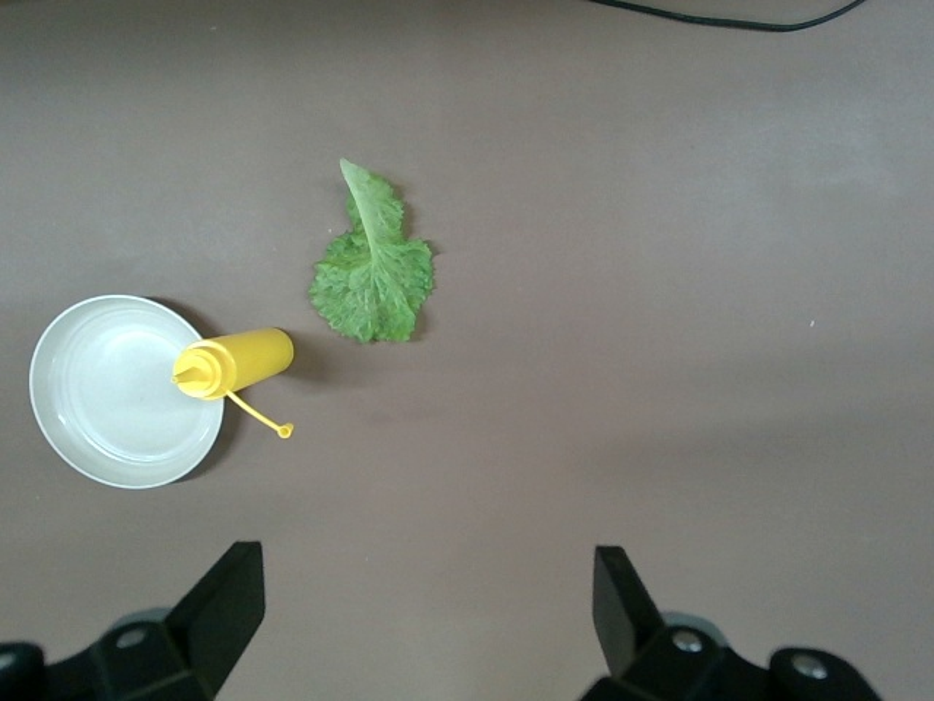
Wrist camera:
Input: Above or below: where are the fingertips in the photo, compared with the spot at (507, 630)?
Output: Above.
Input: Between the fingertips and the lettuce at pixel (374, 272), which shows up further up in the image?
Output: The lettuce at pixel (374, 272).
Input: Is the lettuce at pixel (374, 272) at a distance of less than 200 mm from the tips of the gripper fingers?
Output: No.
